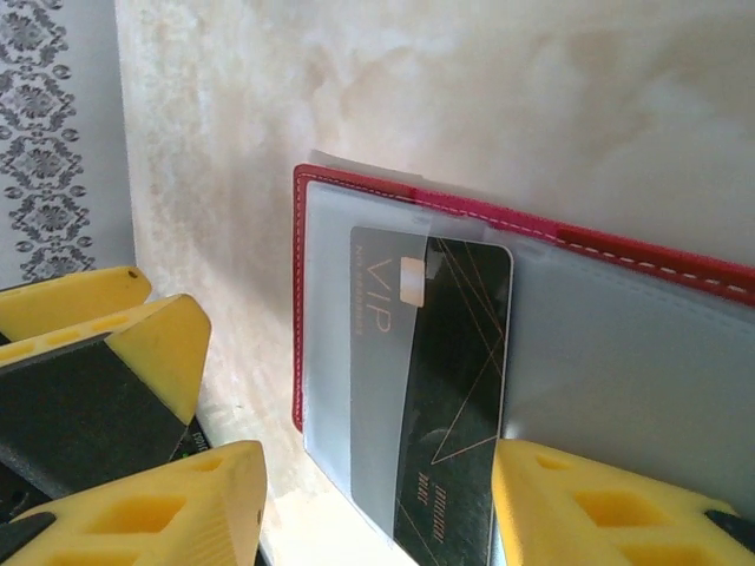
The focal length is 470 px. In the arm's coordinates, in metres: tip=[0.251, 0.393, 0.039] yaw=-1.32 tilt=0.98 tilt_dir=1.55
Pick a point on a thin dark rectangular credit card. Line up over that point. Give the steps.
Thin dark rectangular credit card: pixel (442, 390)
Spot straight below the gripper: (468, 426)
Gap right in the picture ≈ -0.009 m
Gap up in the picture ≈ 0.005 m
Picture right, in the arm's axes = (cos(yaw), sin(yaw)) = (cos(-1.32), sin(-1.32)) = (0.248, -0.969)
Picture up, in the arm's axes = (-sin(yaw), cos(yaw)) = (0.969, 0.248)
Move = gap right · picture right + gap up · picture up = -0.009 · (0.248, -0.969) + 0.005 · (0.969, 0.248) = (0.003, 0.010) m
New position = tip + move = (0.251, 0.393) + (0.003, 0.010) = (0.254, 0.403) m
Length of the move = √(0.003² + 0.010²) = 0.010 m
Lined up before moving (within 0.02 m)? 0.010 < 0.02, so yes
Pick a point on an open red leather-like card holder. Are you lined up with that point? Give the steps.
Open red leather-like card holder: pixel (637, 367)
Spot straight below the gripper: (468, 426)
Gap right in the picture ≈ 0.034 m
Gap up in the picture ≈ 0.024 m
Picture right, in the arm's axes = (cos(yaw), sin(yaw)) = (cos(-1.32), sin(-1.32)) = (0.248, -0.969)
Picture up, in the arm's axes = (-sin(yaw), cos(yaw)) = (0.969, 0.248)
Move = gap right · picture right + gap up · picture up = 0.034 · (0.248, -0.969) + 0.024 · (0.969, 0.248) = (0.032, -0.027) m
New position = tip + move = (0.251, 0.393) + (0.032, -0.027) = (0.283, 0.366) m
Length of the move = √(0.032² + (-0.027)²) = 0.042 m
Lined up (within 0.02 m)? 0.042 ≥ 0.02, so no
